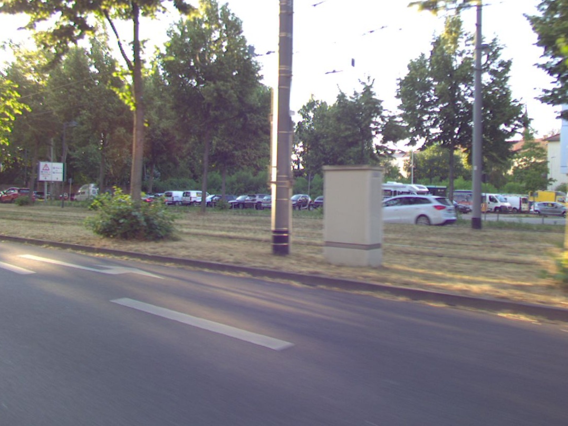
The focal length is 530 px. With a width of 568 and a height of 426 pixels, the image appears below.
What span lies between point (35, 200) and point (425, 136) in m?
34.8

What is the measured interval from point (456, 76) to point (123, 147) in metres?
19.8

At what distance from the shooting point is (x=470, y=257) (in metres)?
11.4

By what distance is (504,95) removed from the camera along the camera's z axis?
1089 inches

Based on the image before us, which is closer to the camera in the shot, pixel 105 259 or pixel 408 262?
pixel 408 262

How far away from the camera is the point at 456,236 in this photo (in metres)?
17.4

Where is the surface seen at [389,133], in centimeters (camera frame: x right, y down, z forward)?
(418, -306, 2056)

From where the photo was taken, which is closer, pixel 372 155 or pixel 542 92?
pixel 542 92

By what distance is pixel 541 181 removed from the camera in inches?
1726

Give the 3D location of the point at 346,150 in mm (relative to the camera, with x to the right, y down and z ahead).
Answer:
(2564, -2499, 21400)

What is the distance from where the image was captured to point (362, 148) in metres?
21.7

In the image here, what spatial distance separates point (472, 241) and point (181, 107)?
16742mm

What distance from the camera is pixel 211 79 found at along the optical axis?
25444 mm

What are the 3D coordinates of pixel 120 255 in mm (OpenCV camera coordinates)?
(-3392, 852, 11116)

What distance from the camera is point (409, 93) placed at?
29115mm

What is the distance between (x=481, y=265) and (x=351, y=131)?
38.6 ft

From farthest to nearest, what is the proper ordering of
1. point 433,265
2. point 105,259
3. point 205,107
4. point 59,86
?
point 59,86, point 205,107, point 105,259, point 433,265

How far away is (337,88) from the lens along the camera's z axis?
816 inches

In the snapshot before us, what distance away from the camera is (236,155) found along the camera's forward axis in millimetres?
44264

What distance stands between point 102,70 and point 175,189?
43266 millimetres

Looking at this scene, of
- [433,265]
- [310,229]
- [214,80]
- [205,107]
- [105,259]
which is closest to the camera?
[433,265]

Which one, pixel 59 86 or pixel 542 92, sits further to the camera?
pixel 59 86

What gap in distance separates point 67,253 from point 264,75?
18.6m
